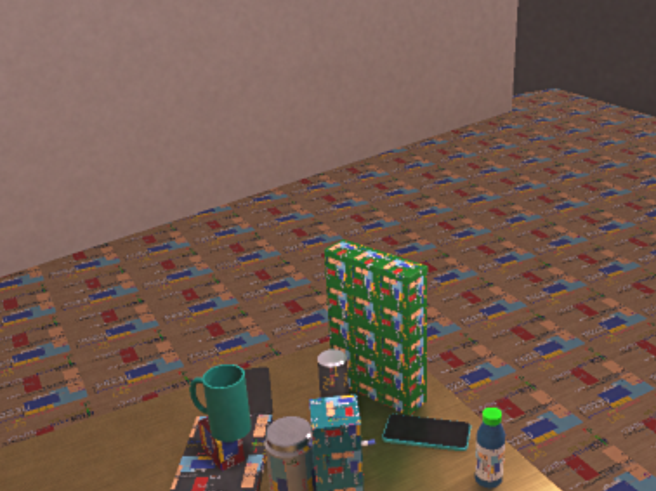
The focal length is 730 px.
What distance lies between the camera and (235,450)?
1233mm

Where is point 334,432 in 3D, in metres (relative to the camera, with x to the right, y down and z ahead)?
(0.010, 0.271, 1.050)

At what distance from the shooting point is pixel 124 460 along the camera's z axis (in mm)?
1311

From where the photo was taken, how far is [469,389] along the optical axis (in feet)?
9.159

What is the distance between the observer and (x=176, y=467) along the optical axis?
1.285 metres

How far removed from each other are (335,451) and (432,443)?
279mm

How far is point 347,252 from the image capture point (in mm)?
1338

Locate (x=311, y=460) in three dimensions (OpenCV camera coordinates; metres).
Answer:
(-0.024, 0.340, 1.151)

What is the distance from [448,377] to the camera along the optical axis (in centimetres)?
287.2

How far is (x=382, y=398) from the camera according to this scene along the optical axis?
1395mm

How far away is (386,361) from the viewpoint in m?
1.351
